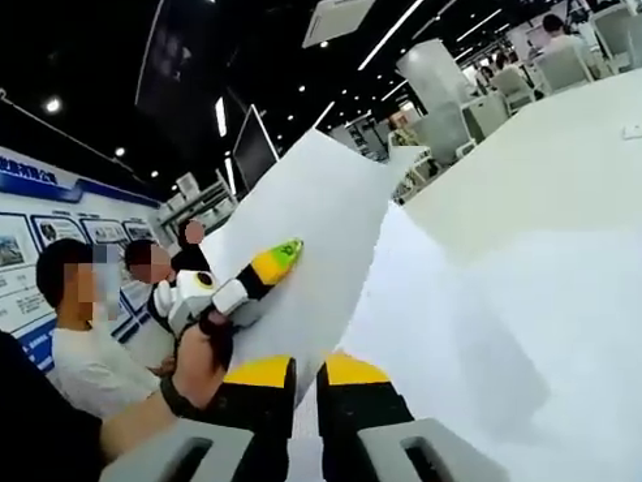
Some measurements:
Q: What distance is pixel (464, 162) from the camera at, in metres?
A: 0.603
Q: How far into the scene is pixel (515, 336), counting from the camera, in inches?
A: 5.3
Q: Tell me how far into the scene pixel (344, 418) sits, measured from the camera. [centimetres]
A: 7.0
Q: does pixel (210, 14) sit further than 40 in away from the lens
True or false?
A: false
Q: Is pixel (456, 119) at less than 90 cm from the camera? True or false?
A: false
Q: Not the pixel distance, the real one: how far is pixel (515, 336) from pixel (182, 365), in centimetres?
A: 30.2
